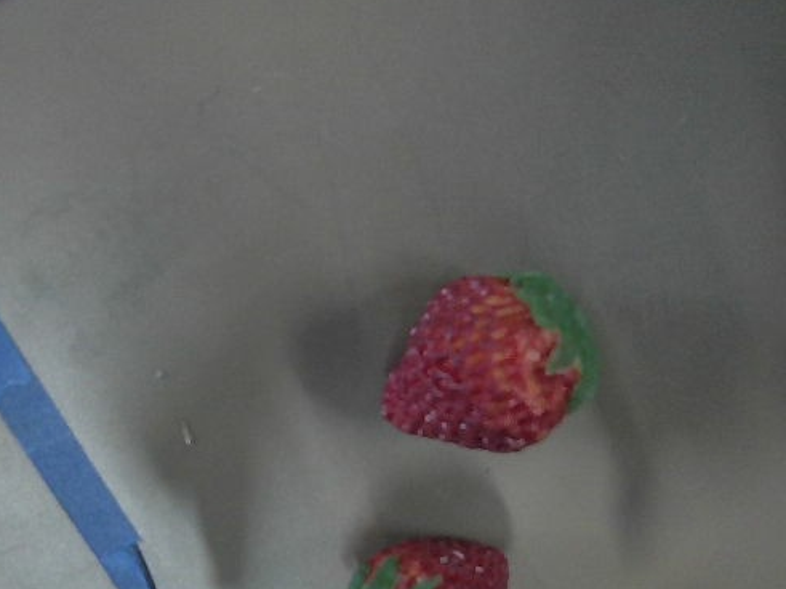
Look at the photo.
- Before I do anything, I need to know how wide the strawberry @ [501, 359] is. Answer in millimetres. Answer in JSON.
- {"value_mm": 35}
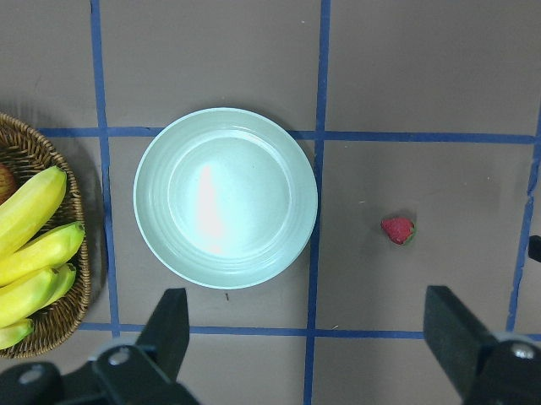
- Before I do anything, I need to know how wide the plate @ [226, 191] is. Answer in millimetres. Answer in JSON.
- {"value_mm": 195}
